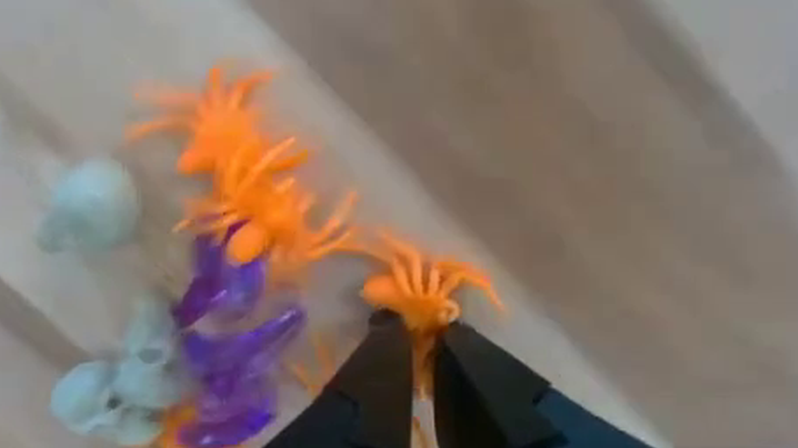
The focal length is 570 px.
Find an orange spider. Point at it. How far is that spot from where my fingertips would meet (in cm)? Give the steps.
Where the fingertips would meet: at (430, 338), depth: about 10.9 cm
Orange spider: at (261, 199), depth: about 10.5 cm
Forward = object depth - fingertip depth = 10.5 - 10.9 = -0.4 cm
Right of the fingertips: about -3.1 cm
Down from the fingertips: about -2.6 cm
Total distance = sqrt(forward^2 + right^2 + down^2) = sqrt((-0.4)^2 + (-3.1)^2 + (-2.6)^2) = 4.1 cm
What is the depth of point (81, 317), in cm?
13.1
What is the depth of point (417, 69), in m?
0.093
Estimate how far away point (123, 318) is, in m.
0.129
